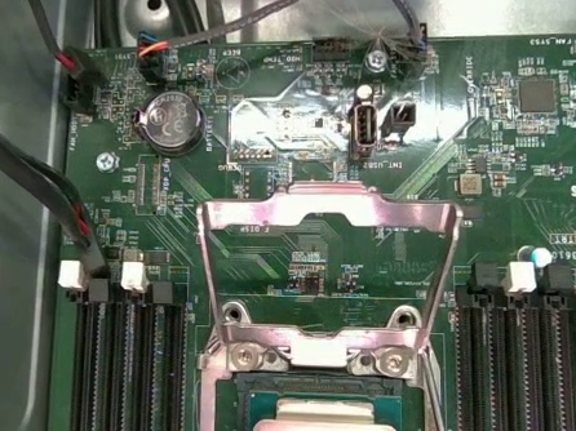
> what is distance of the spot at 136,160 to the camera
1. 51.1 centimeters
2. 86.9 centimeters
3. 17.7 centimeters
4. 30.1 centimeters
3. 17.7 centimeters
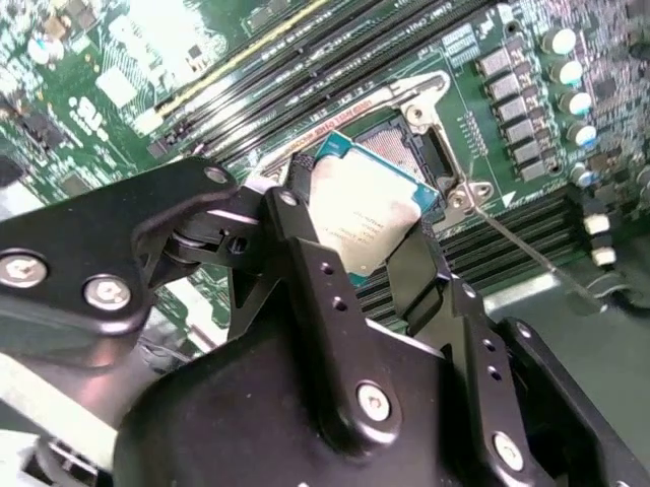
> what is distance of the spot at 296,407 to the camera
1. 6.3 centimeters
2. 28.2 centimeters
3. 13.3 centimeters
1. 6.3 centimeters
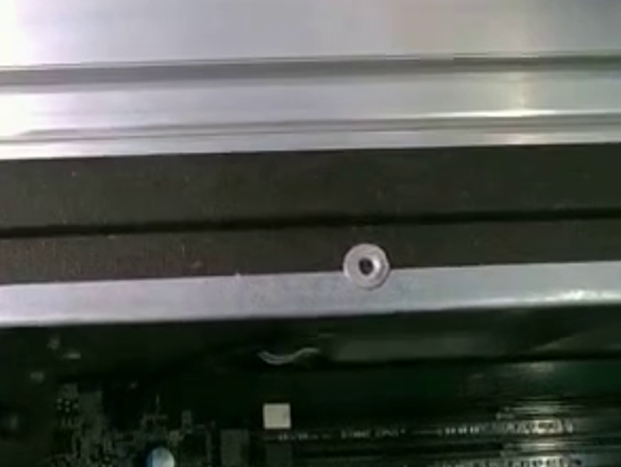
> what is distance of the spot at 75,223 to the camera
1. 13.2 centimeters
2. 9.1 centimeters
2. 9.1 centimeters
